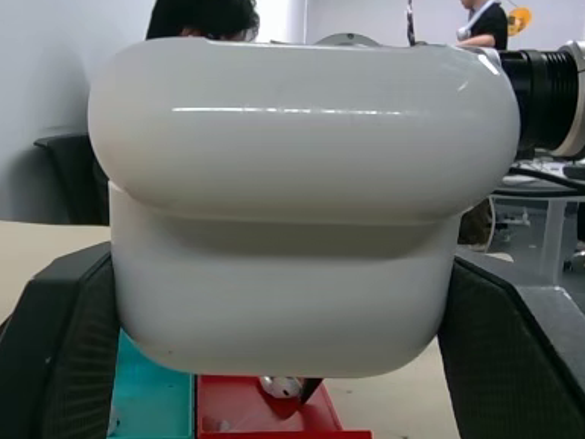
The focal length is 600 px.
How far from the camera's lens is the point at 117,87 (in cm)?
7.2

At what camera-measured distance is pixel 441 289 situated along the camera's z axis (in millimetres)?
89

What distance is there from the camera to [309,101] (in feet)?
0.240

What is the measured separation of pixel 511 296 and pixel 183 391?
31.6cm

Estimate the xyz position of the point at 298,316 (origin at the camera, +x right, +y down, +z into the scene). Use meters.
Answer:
(0.001, 0.014, 0.086)

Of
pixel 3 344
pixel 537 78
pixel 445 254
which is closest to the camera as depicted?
pixel 3 344

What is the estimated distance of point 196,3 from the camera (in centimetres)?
103.4

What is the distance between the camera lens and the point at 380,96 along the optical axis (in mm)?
74

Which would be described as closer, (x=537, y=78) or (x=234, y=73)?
(x=234, y=73)

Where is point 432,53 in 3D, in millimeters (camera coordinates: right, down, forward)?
(18, -21, 79)

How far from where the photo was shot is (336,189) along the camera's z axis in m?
0.075

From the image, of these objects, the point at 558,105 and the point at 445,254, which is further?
the point at 558,105

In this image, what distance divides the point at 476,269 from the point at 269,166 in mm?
35

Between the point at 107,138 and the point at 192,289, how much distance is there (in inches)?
0.99

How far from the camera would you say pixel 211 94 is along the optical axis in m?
0.072

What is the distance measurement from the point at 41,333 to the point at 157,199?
22 mm

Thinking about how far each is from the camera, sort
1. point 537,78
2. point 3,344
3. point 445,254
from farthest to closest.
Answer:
point 537,78, point 445,254, point 3,344

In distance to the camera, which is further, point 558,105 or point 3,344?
point 558,105

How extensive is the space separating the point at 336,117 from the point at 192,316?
0.036 m

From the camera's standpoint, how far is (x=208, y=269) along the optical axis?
0.084m

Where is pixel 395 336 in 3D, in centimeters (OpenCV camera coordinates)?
(1.5, 1.7, 8.8)

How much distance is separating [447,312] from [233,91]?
0.157 feet

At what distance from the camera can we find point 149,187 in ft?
0.243
